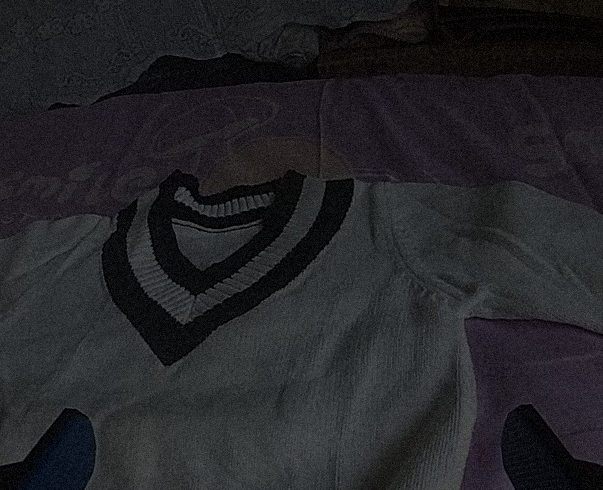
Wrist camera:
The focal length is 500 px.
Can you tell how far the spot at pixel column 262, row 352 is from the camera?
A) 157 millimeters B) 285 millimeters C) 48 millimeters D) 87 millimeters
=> B)
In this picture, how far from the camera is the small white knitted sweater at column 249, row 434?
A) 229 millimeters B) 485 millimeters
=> A)
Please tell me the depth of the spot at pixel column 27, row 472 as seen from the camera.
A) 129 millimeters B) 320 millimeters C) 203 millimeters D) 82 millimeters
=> D)
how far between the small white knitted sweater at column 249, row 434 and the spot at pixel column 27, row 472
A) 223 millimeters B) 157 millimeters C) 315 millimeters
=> B)
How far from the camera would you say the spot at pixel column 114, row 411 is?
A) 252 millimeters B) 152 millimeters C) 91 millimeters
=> A)
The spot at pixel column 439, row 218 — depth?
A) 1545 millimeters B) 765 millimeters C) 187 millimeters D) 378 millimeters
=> D)
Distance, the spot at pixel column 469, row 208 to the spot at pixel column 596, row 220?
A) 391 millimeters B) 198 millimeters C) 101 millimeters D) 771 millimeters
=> C)
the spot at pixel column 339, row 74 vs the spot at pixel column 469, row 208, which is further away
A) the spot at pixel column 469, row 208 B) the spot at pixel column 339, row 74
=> B)
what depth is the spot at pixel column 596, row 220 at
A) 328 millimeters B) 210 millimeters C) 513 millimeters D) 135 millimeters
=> A)
